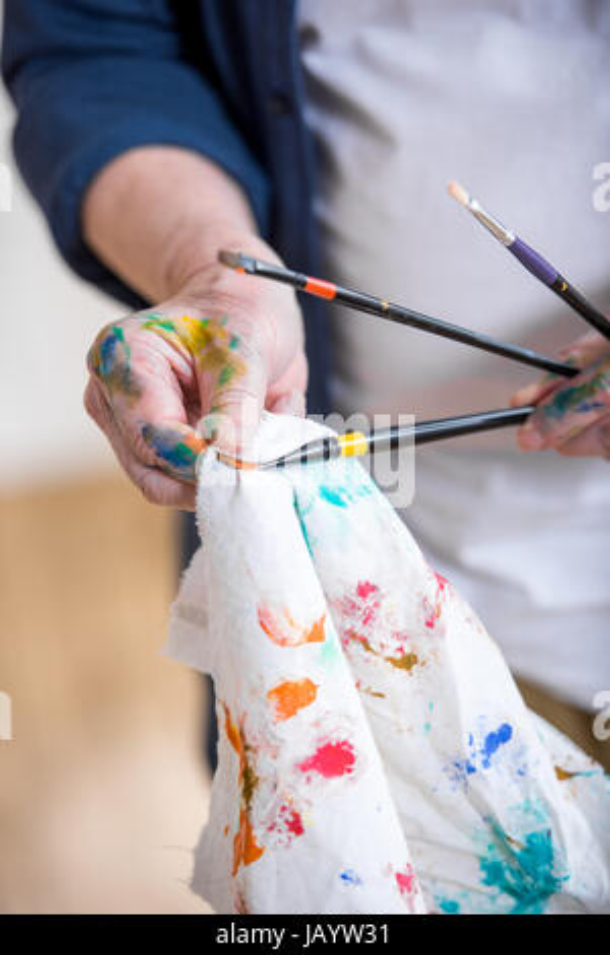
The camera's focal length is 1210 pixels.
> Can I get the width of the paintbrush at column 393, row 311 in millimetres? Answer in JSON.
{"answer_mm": 8}
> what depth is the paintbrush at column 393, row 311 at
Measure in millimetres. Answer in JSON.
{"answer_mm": 559}
